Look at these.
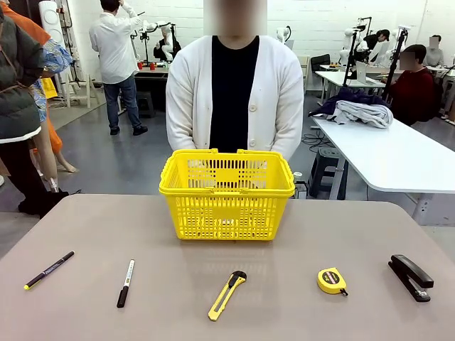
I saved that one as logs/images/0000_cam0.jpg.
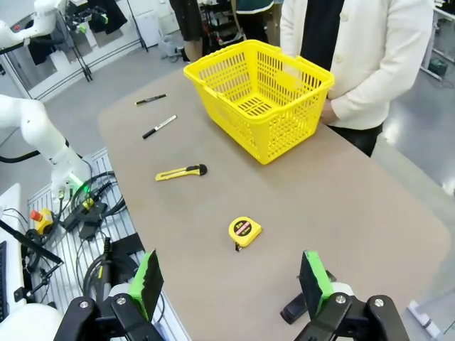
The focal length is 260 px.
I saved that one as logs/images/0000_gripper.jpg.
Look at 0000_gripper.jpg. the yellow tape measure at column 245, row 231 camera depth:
20.9 in
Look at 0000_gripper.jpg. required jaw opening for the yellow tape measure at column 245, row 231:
2.4 in
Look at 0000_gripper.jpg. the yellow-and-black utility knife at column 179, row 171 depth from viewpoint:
27.0 in
